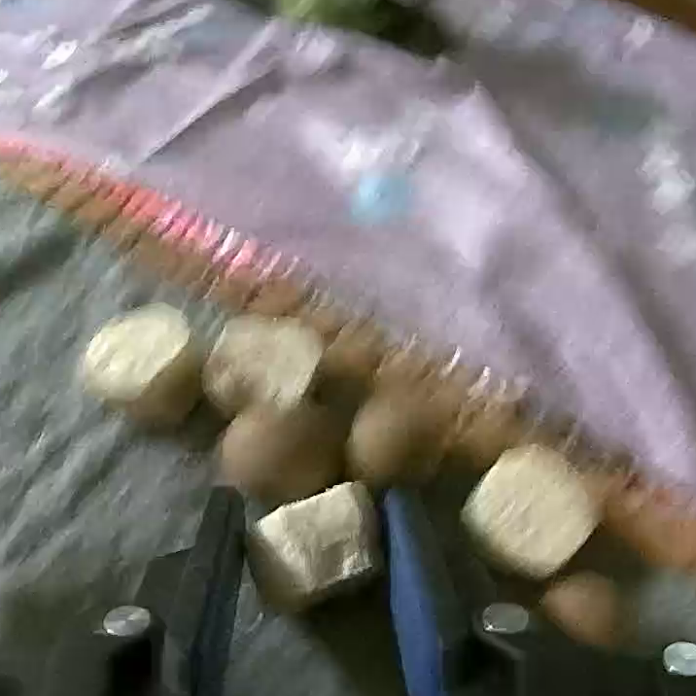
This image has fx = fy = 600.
the pale cube-shaped chunk located at 317,545 measured width (inches): 1
